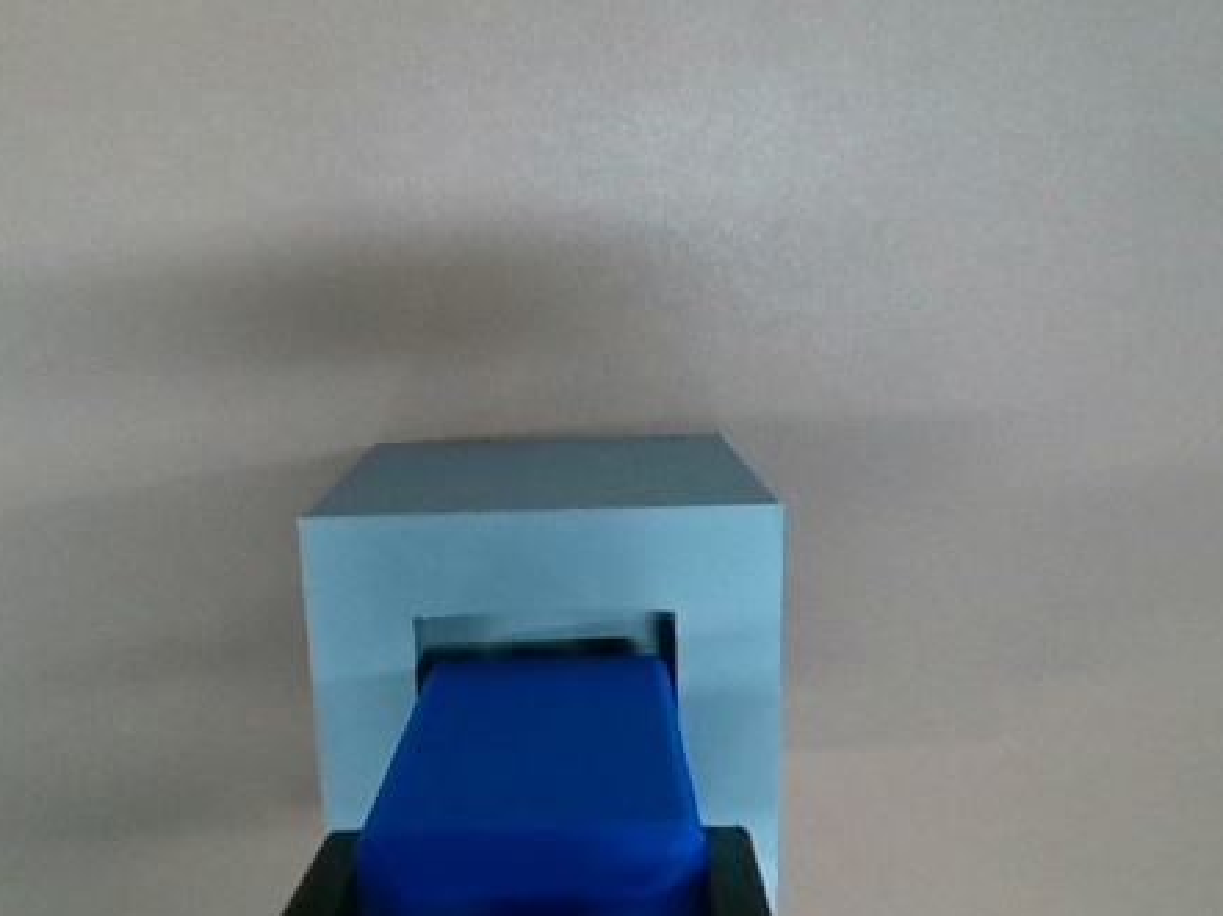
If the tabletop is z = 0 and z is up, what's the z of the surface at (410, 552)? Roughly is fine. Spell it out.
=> eight centimetres
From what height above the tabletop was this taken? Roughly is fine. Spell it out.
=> twenty-seven centimetres
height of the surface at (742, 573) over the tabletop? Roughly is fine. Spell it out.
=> eight centimetres
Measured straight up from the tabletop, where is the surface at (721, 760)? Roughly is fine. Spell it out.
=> eight centimetres
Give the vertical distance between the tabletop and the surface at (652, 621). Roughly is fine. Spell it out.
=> seven centimetres
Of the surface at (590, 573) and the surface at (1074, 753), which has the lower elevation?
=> the surface at (1074, 753)
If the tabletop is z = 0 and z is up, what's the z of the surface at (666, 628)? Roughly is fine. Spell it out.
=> seven centimetres
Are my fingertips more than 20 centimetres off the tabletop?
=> no
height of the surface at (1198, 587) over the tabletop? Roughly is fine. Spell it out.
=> zero centimetres
